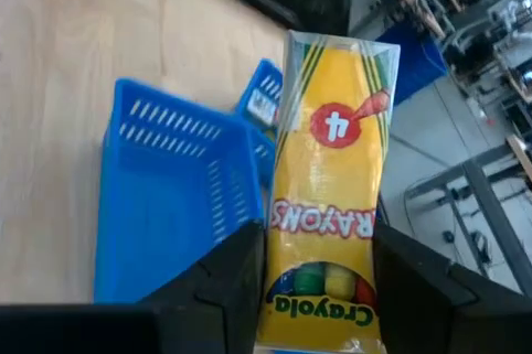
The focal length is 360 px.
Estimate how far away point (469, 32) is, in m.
4.714
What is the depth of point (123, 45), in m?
0.330
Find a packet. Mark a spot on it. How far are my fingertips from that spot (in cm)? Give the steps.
Where the fingertips would meet: at (314, 230), depth ≈ 10.9 cm
Packet: at (320, 310), depth ≈ 8.9 cm
Forward = object depth − fingertip depth = 8.9 − 10.9 = -2.0 cm
Right of the fingertips ≈ 0.0 cm
Down from the fingertips ≈ 1.7 cm
Distance = √(forward² + right² + down²) = √((-2.0)² + 0.0² + 1.7²) = 2.6 cm
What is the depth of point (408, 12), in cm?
338.9
